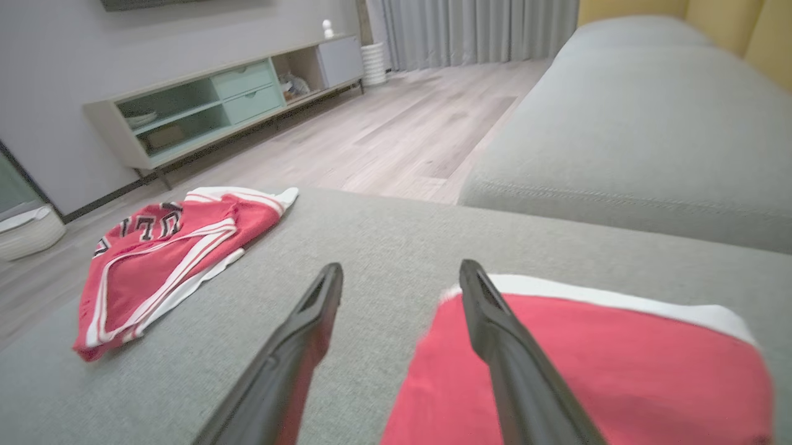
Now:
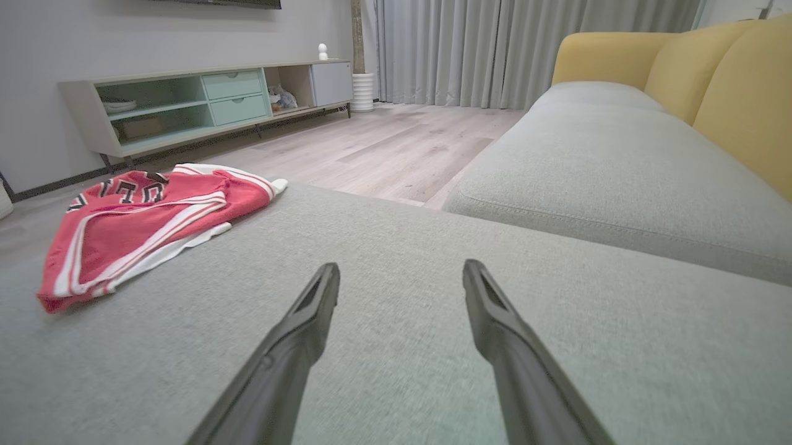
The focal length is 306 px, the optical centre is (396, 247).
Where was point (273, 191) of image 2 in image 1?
[282, 207]
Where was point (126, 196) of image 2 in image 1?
[146, 232]
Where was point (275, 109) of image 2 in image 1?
[287, 97]
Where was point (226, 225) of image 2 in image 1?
[239, 251]
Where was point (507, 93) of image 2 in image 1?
[528, 40]
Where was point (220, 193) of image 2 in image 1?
[230, 219]
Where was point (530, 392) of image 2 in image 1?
on the gripper
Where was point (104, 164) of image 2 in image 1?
[137, 177]
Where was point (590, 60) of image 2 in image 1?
out of view
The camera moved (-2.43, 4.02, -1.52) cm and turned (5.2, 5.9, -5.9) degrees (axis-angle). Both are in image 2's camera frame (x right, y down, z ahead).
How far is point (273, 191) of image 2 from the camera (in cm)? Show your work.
Match in image 1: (282, 207)
Lens distortion: small
Corrected for the turn = (282, 207) rotated by (-5.2, -5.9, 5.9) degrees = (249, 220)
Disparity in y = 220 - 191 = 29 px
Pixels from centre = 220 - 247 = -27 px
Depth = (focal length · move down - pixels from centre · move ahead) / disparity = (306 · 4.02 - (-27) · (-1.52)) / 29 = (1230.12 - 41.04) / 29 = 1189.08 / 29 = 41.0 cm
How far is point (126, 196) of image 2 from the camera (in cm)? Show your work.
Match in image 1: (146, 232)
Lens distortion: too large to triangulate
Depth by eye ≈ 35.8 cm
